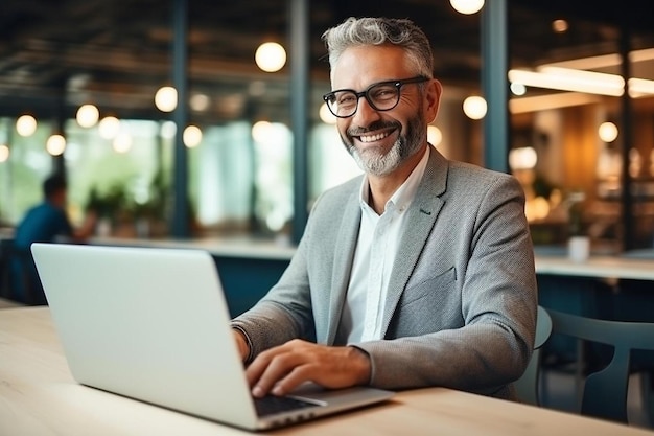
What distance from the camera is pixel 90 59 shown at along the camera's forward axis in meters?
9.00

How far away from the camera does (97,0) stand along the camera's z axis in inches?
316

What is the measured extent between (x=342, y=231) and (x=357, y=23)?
48cm

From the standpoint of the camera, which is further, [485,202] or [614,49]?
[614,49]

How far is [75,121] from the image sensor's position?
9.02 m

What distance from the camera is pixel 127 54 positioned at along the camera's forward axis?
918 centimetres

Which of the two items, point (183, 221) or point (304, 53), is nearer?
point (304, 53)

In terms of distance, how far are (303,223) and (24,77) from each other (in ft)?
14.7

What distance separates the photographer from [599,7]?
577cm

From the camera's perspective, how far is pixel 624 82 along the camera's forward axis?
207 inches

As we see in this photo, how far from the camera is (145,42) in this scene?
29.3 ft

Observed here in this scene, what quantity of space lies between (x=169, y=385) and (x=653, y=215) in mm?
4885

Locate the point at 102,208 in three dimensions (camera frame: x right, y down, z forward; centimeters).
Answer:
(-223, -9, 827)

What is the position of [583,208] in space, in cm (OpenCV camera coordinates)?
(186, -7, 602)

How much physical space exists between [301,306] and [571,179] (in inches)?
204

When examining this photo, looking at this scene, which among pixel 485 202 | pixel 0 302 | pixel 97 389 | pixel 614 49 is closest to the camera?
pixel 97 389

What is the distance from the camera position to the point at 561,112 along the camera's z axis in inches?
286

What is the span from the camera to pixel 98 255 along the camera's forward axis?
1255 mm

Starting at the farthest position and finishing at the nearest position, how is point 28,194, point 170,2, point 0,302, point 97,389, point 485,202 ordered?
1. point 28,194
2. point 170,2
3. point 0,302
4. point 485,202
5. point 97,389

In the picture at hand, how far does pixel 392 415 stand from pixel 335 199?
37.2 inches

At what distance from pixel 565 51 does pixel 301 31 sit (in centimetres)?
211

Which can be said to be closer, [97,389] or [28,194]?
[97,389]

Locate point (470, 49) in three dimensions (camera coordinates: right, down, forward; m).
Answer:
(1.50, -1.75, 8.66)
